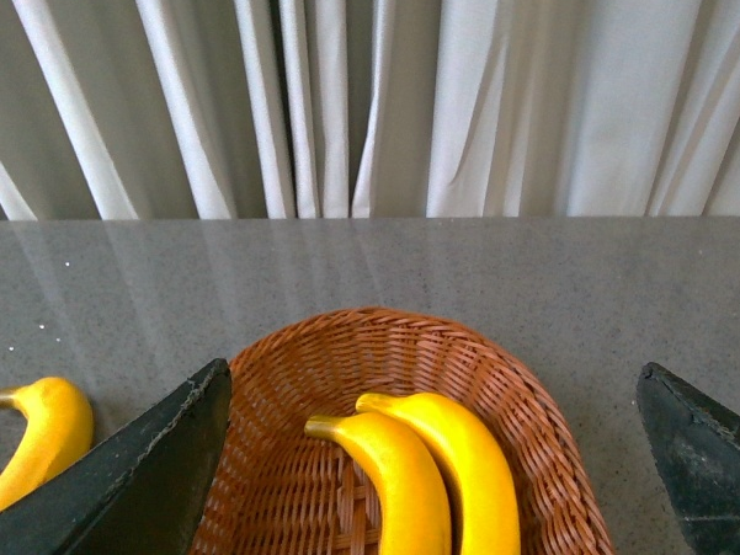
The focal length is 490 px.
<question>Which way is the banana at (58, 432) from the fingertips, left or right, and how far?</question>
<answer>Left by 23.3cm</answer>
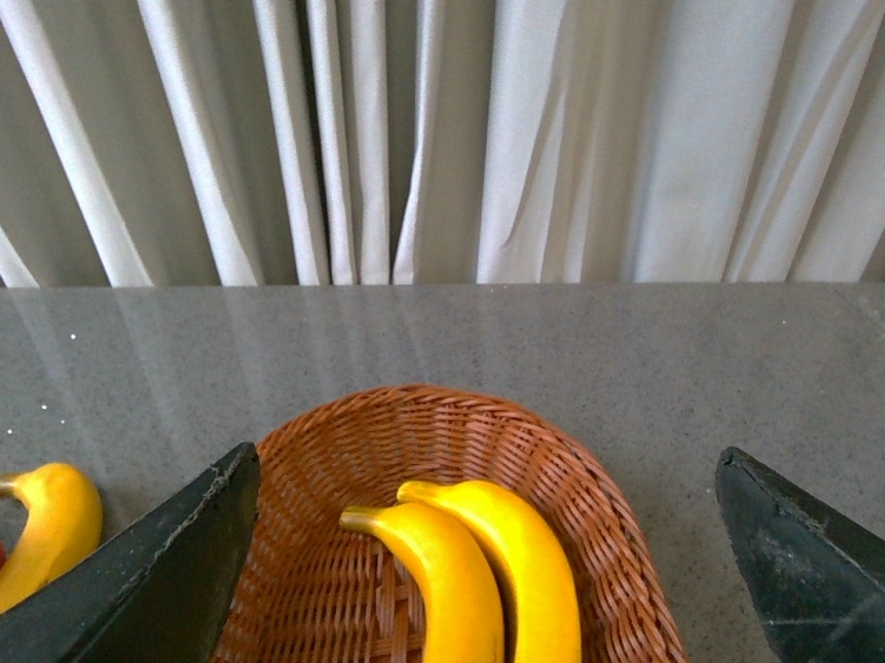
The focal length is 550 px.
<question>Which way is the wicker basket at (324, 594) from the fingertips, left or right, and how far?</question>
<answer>Left by 7.4cm</answer>
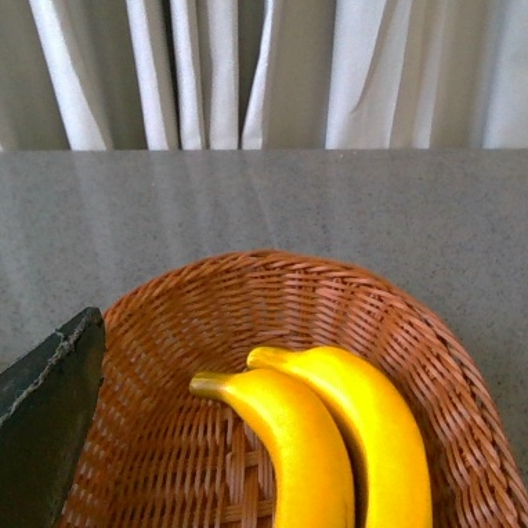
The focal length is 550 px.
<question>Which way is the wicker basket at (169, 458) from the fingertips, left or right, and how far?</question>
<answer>Left by 7.5cm</answer>
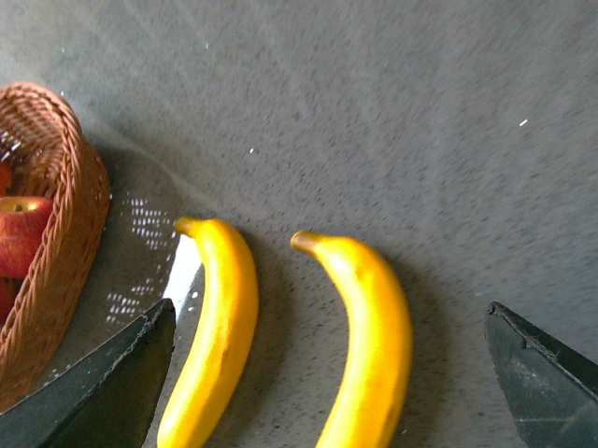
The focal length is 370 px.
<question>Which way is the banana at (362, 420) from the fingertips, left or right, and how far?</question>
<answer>Right by 2.8cm</answer>
